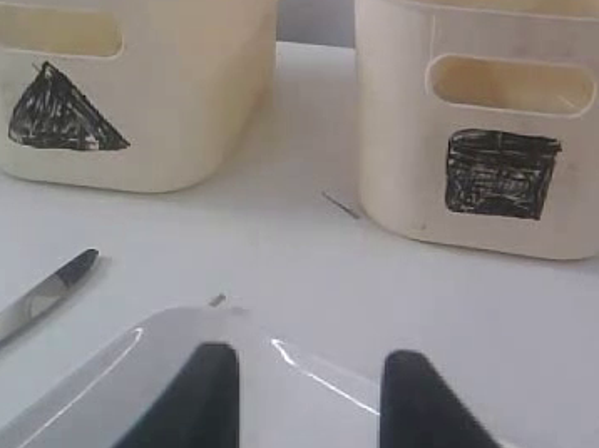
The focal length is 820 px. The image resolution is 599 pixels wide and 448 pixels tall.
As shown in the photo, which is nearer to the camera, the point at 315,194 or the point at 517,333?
the point at 517,333

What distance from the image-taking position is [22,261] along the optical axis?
0.435 metres

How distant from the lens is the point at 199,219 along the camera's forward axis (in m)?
0.466

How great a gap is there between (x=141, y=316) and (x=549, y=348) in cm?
18.9

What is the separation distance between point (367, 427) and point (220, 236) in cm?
15.5

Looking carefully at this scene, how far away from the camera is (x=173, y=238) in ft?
1.479

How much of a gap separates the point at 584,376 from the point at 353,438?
106 millimetres

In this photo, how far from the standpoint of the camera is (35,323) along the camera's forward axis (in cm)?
39.2

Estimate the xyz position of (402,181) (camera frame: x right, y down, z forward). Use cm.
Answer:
(5.3, -2.2, 42.0)

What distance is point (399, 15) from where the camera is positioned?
0.362 meters

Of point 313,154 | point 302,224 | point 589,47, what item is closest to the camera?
point 589,47

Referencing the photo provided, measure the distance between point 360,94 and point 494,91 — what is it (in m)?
0.173

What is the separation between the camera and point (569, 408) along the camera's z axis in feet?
1.125

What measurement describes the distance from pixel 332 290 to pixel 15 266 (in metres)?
0.164

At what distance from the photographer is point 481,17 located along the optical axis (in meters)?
0.346

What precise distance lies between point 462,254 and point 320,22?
34.0cm

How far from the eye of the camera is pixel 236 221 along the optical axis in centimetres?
46.4

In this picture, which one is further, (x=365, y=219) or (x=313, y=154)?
(x=313, y=154)

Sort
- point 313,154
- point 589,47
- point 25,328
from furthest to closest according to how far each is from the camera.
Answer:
point 313,154 > point 25,328 > point 589,47

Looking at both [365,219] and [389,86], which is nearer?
[389,86]

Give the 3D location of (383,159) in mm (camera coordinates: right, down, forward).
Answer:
(43, -33, 421)

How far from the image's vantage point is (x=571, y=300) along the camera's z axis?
0.402 m

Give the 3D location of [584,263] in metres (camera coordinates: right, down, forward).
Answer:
(0.147, 0.020, 0.426)
